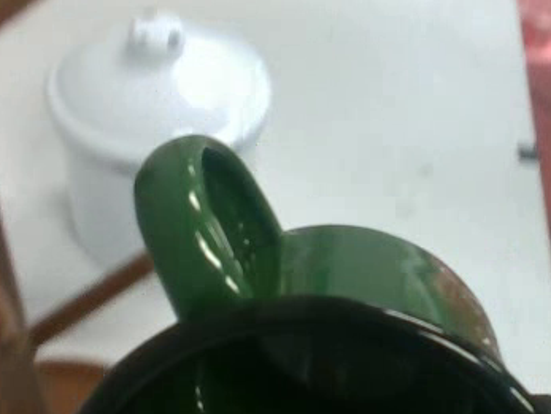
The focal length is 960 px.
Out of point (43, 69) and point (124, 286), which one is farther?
point (43, 69)

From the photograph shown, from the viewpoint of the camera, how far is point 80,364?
47.9cm

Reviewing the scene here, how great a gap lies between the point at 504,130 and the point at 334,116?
11.7 centimetres

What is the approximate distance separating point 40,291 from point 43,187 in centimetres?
7.8

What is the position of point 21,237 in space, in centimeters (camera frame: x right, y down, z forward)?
(-14.1, 1.7, 55.2)

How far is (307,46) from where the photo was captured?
697mm

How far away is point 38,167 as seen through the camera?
59.1 cm

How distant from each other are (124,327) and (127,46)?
0.476ft

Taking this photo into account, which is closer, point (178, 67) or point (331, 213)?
point (178, 67)

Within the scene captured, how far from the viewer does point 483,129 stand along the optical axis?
0.650 meters

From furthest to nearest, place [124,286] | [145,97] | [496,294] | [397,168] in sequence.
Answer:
[397,168] → [496,294] → [145,97] → [124,286]

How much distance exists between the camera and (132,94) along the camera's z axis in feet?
1.533

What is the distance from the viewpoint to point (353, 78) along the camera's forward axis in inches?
26.62

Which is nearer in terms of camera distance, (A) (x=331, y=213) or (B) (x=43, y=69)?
(A) (x=331, y=213)

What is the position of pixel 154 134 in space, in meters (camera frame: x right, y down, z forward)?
(-0.057, -0.034, 0.466)

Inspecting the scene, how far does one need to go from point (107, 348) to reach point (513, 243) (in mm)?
249

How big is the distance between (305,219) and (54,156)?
0.511 ft

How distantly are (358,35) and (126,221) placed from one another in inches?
11.22

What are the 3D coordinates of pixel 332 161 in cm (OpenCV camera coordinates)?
(3.7, -3.0, 61.7)

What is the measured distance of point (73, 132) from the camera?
0.469 metres

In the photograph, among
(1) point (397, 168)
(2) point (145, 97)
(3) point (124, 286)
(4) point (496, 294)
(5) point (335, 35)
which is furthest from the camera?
(5) point (335, 35)

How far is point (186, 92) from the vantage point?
47.2 centimetres

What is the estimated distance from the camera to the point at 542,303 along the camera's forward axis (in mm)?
546
